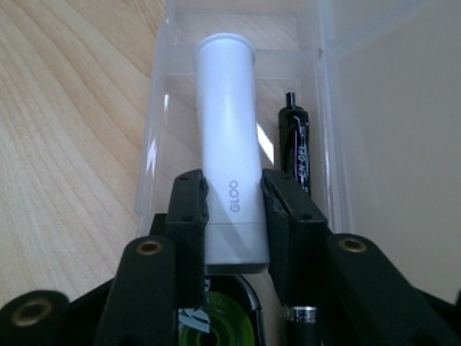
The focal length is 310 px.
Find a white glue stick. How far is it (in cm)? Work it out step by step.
Position in the image: (226, 121)
Edge pixels: (225, 33), (237, 272)
Apparent size = √((237 − 225)² + (272 − 33)²) = 239 px
Real size ≈ 7.0 cm
Distance from the camera = focal length × real size ÷ apparent size = 310 × 7.0 ÷ 239 = 9.1 cm
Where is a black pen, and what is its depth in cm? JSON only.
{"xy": [294, 149], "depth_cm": 12.8}
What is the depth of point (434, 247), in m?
0.128
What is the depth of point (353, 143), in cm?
14.4
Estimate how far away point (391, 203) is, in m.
0.134
